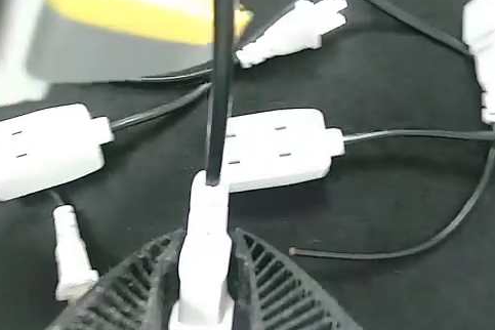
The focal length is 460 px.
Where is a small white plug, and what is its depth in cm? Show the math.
Position in the image: (299, 29)
Edges: (281, 17), (306, 48)
Span in pixels = √((306 - 281)² + (48 - 17)²) = 40 px
True span ≈ 1.8 cm
Distance from the camera = focal length × true span / span in pixels = 460 × 1.8 / 40 = 20.7 cm
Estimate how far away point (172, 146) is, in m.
0.216
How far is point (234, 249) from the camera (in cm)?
12.1
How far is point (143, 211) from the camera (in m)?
0.210
